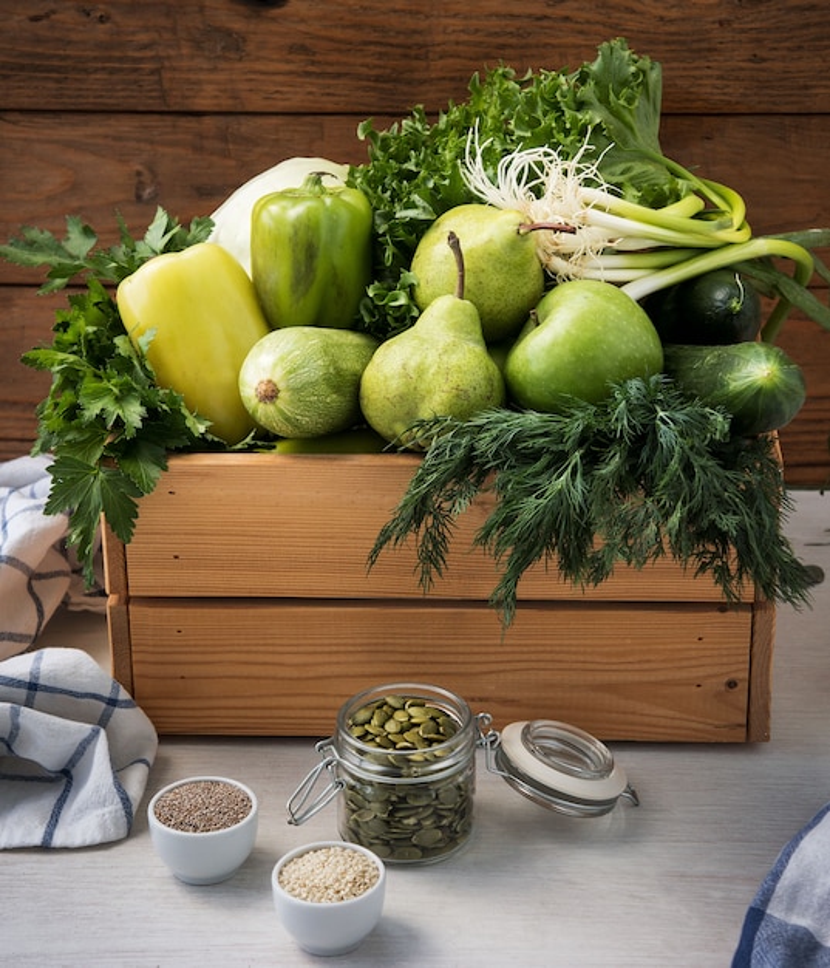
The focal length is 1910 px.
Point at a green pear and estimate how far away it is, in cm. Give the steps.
Location: (432, 370)
Edge pixels: (380, 435), (476, 310)
Size in the image = sqrt((476 - 380)^2 + (435 - 310)^2) = 158 px
Real size: about 8.4 cm
Depth = focal length * real size / size in the image = 1910 * 8.4 / 158 = 101.5 cm
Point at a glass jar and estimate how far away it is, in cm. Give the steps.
Location: (436, 772)
Edge pixels: (297, 787), (619, 766)
Size in the image = sqrt((619 - 297)^2 + (787 - 766)^2) = 323 px
Real size: about 16.6 cm
Depth = focal length * real size / size in the image = 1910 * 16.6 / 323 = 98.2 cm
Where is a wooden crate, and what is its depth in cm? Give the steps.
Location: (342, 627)
Edge pixels: (105, 566), (768, 673)
Size in the image = sqrt((768 - 105)^2 + (673 - 566)^2) = 672 px
Real size: about 37.5 cm
Depth = focal length * real size / size in the image = 1910 * 37.5 / 672 = 106.6 cm
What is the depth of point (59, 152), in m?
1.333
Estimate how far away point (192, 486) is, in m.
1.041
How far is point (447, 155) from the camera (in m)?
1.138
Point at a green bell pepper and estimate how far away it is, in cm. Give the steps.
Location: (197, 330)
Edge pixels: (169, 252), (235, 443)
Size in the image = sqrt((235 - 169)^2 + (443 - 252)^2) = 202 px
Real size: about 11.5 cm
Depth = focal length * real size / size in the image = 1910 * 11.5 / 202 = 108.7 cm
